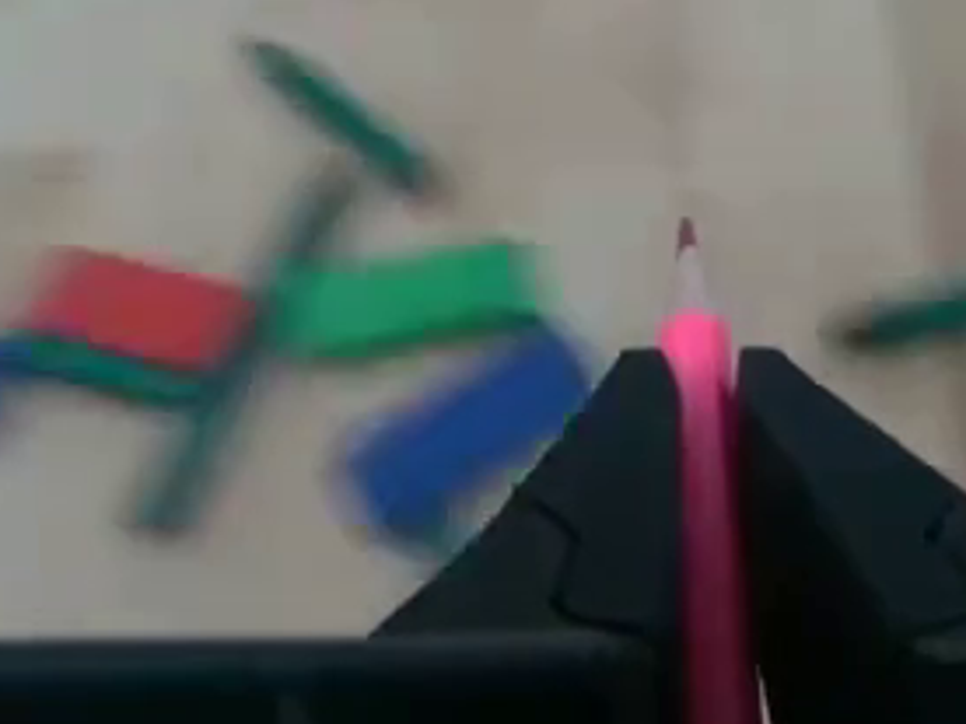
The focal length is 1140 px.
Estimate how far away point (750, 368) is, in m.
0.101
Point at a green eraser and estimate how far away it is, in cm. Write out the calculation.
Pixel: (369, 309)
Edge pixels: (283, 321), (533, 284)
Span in pixels = √((533 − 283)² + (321 − 284)²) = 253 px
True span ≈ 5.0 cm
Distance = focal length × true span ÷ span in pixels = 1140 × 5.0 ÷ 253 = 22.5 cm
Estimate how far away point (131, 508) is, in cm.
20.6
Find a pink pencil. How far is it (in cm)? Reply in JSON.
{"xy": [698, 337], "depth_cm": 10.6}
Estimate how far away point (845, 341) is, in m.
0.215
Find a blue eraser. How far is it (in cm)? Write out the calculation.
Pixel: (470, 428)
Edge pixels: (366, 510), (569, 343)
Span in pixels = √((569 − 366)² + (510 − 343)²) = 263 px
True span ≈ 4.7 cm
Distance = focal length × true span ÷ span in pixels = 1140 × 4.7 ÷ 263 = 20.4 cm
